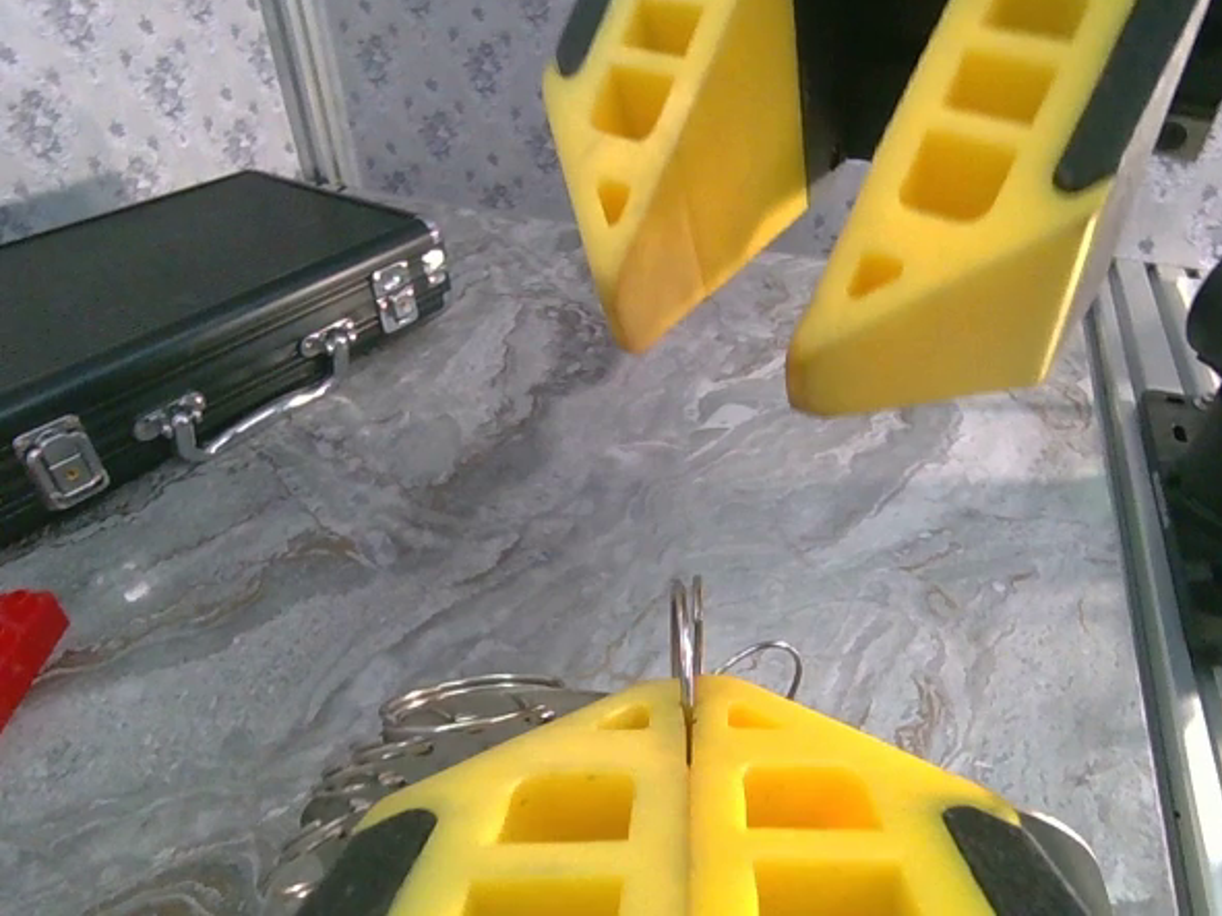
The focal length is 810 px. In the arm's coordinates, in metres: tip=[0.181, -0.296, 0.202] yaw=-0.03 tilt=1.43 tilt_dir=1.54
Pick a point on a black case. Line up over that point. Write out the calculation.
Black case: at (180, 315)
Where the gripper would land: (683, 726)
Gap right in the image ≈ -0.254 m
Gap up in the image ≈ 0.313 m
Image right, in the arm's axes = (cos(yaw), sin(yaw)) = (cos(-0.03), sin(-0.03)) = (1.000, -0.030)
Image up, in the arm's axes = (-sin(yaw), cos(yaw)) = (0.030, 1.000)
Move = gap right × image right + gap up × image up = -0.254 × (1.000, -0.030) + 0.313 × (0.030, 1.000) = (-0.245, 0.321) m
Goal = tip + move = (0.181, -0.296) + (-0.245, 0.321) = (-0.064, 0.025) m
Distance to move = √((-0.245)² + 0.321²) = 0.404 m
Lined up before the move (within 0.02 m)? 0.404 ≥ 0.02, so no
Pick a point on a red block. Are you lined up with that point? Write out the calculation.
Red block: at (34, 621)
Where the gripper would land: (683, 726)
Gap right in the image ≈ -0.251 m
Gap up in the image ≈ 0.159 m
Image right, in the arm's axes = (cos(yaw), sin(yaw)) = (cos(-0.03), sin(-0.03)) = (1.000, -0.030)
Image up, in the arm's axes = (-sin(yaw), cos(yaw)) = (0.030, 1.000)
Move = gap right × image right + gap up × image up = -0.251 × (1.000, -0.030) + 0.159 × (0.030, 1.000) = (-0.246, 0.167) m
Goal = tip + move = (0.181, -0.296) + (-0.246, 0.167) = (-0.065, -0.129) m
Distance to move = √((-0.246)² + 0.167²) = 0.297 m
Lined up (within 0.02 m)? 0.297 ≥ 0.02, so no
